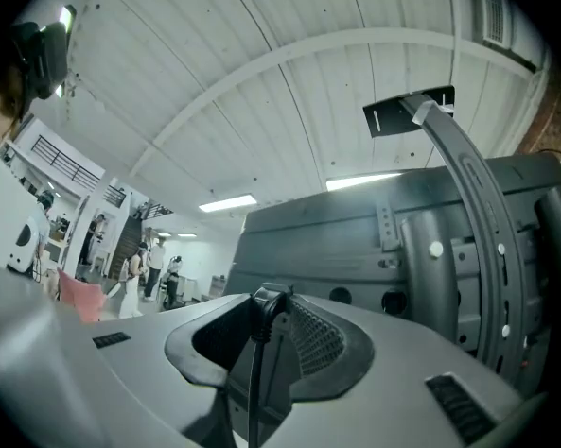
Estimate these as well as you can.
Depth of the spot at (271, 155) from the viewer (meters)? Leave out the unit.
1.754
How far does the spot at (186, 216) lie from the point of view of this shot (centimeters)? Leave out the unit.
349.4
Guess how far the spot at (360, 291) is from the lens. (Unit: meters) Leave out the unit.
0.161
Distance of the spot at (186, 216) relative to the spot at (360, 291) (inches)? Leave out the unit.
168.5
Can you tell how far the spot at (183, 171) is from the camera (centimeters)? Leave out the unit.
209.6
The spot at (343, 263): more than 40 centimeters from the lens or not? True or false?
false
